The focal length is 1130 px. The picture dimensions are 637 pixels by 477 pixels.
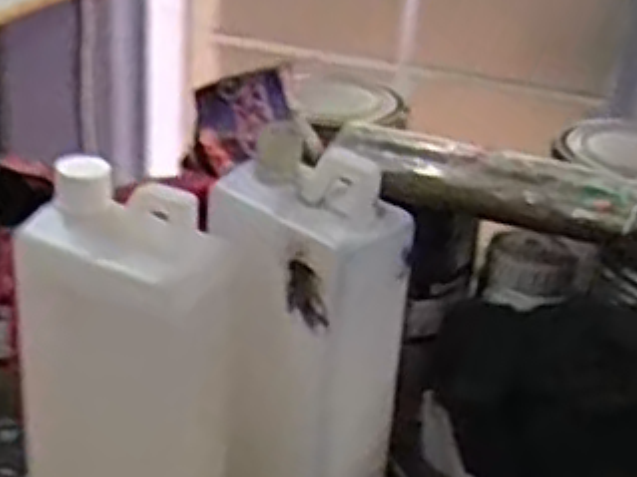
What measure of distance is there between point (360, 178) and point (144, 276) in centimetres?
11.7

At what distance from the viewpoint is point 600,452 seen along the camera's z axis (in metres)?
0.595

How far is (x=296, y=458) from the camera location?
0.631m

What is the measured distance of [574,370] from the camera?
1.930 ft

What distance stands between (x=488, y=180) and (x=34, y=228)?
29.0 cm

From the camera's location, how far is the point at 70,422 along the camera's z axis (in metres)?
0.602

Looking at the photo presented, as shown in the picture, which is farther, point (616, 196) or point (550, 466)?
point (616, 196)

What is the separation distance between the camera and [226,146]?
76.5 centimetres

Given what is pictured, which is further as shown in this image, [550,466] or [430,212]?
[430,212]

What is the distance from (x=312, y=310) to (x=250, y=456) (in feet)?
0.393

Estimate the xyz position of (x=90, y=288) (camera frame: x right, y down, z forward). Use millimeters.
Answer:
(-110, 24, 546)

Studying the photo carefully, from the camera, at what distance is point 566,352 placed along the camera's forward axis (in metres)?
0.590

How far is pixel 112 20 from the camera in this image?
7.459 feet

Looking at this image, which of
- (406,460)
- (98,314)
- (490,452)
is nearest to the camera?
(98,314)

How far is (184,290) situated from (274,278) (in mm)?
56

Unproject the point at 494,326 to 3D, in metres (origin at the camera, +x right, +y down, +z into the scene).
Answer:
(0.092, 0.046, 0.586)

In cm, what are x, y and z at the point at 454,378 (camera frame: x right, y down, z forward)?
(7.3, 7.5, 60.3)

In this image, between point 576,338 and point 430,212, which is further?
point 430,212

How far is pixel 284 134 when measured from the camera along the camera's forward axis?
1.944ft

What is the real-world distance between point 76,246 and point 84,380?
0.265ft

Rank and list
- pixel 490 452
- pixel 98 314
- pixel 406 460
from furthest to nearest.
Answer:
pixel 406 460, pixel 490 452, pixel 98 314

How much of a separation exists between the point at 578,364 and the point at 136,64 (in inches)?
74.20

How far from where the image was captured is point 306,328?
57.3 centimetres
